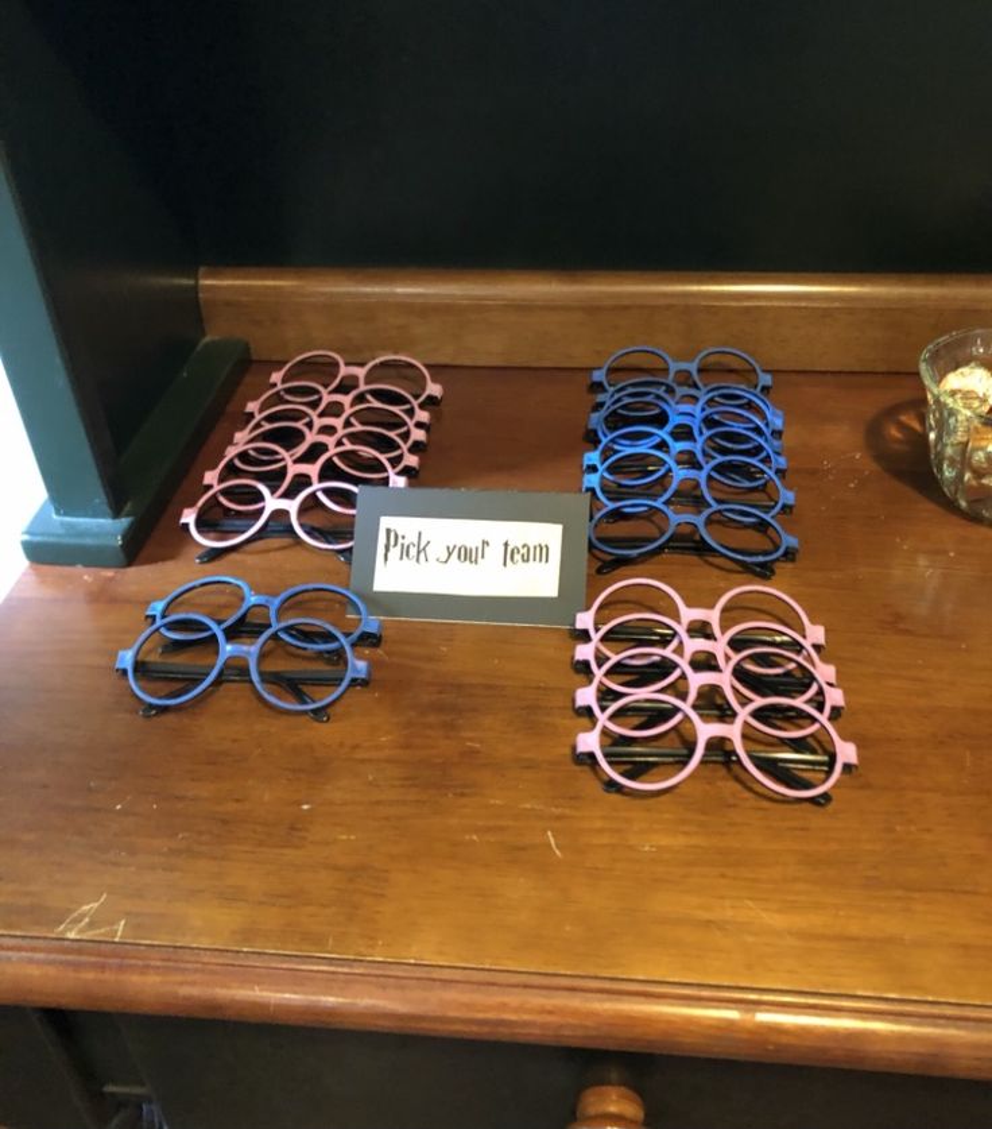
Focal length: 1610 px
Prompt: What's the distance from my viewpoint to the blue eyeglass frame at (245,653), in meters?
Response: 0.898 meters

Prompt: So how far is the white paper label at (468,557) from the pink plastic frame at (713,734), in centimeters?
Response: 18.4 centimeters

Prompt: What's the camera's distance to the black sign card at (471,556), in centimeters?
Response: 93.4 centimeters

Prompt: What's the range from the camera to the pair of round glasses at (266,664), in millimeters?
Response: 902 millimeters

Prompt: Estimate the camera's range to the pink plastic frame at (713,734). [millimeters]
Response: 845 millimeters

